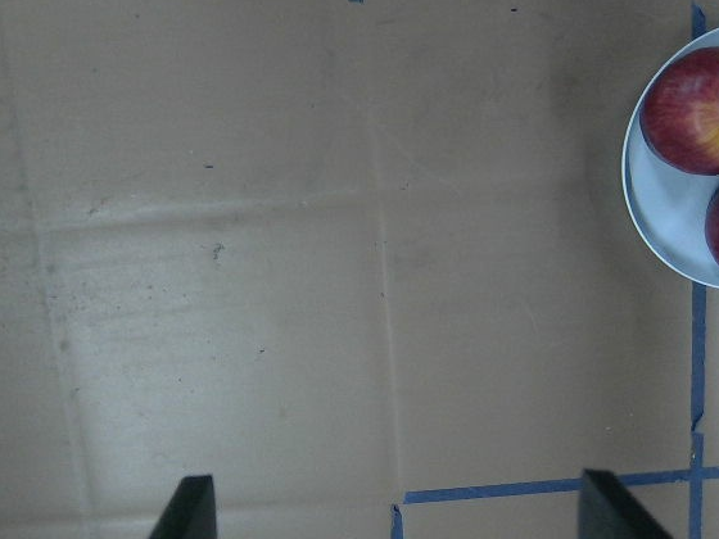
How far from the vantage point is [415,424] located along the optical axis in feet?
1.519

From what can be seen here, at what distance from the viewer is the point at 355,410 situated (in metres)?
0.461

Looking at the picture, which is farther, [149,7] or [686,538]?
[686,538]

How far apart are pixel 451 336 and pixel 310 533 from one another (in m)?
0.196

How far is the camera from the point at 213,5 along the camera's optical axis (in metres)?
0.412

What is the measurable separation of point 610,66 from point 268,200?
10.21 inches

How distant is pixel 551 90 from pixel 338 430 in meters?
0.296

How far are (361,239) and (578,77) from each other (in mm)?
190

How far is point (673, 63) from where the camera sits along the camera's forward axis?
38.2 cm

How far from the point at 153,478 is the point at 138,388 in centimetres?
7.5

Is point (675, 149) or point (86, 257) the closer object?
point (675, 149)

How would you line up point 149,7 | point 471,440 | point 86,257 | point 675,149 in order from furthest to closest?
point 471,440 → point 86,257 → point 149,7 → point 675,149

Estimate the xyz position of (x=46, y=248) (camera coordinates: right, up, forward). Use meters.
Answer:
(-0.230, 0.016, 0.436)

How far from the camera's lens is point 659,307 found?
1.479 feet

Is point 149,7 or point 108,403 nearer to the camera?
point 149,7

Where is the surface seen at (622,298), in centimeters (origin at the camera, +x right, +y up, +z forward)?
(19.6, -2.2, 44.9)

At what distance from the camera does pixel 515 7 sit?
415 millimetres

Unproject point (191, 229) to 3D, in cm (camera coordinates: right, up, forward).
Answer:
(-12.3, 3.0, 43.6)

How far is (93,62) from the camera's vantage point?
1.365 ft

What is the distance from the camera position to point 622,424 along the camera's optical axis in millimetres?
465

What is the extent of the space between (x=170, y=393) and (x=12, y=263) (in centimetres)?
15.1

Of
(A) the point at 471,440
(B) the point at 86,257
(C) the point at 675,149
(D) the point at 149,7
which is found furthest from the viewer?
(A) the point at 471,440

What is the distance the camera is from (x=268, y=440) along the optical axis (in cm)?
46.3
